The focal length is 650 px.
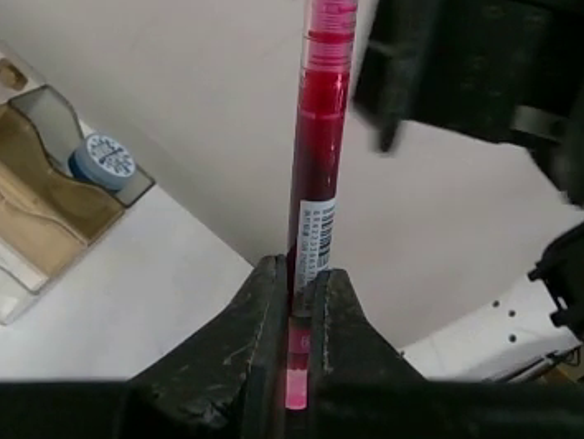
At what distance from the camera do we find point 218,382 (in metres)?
0.081

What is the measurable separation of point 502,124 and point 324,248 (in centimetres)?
12.5

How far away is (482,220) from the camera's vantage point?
0.838 metres

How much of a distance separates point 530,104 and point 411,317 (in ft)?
2.402

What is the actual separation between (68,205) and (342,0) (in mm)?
625

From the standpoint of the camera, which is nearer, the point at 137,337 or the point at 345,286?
the point at 345,286

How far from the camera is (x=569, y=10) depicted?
0.219 metres

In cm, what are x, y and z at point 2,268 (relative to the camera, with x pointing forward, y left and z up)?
(61.6, 26.7, -4.5)

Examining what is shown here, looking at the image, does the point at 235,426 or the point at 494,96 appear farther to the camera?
the point at 494,96

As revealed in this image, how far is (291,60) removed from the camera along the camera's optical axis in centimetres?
78.9

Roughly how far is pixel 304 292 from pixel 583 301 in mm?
439

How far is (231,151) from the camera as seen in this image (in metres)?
0.869

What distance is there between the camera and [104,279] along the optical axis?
69.5cm

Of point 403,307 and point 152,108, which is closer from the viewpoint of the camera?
point 152,108

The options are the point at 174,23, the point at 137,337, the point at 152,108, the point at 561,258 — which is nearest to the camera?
the point at 561,258

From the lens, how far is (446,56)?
23.5 cm

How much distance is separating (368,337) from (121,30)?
79.7 centimetres

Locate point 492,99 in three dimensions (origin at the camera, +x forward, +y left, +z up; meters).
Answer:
(0.234, -0.074, 0.044)

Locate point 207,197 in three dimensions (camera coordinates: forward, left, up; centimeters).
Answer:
(91.3, 11.7, 3.1)

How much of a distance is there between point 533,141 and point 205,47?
0.624 m

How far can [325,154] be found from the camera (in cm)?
13.2

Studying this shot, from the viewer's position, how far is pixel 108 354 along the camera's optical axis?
2.088 ft

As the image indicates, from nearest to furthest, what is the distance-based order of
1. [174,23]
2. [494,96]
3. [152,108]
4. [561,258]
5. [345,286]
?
[345,286] < [494,96] < [561,258] < [174,23] < [152,108]
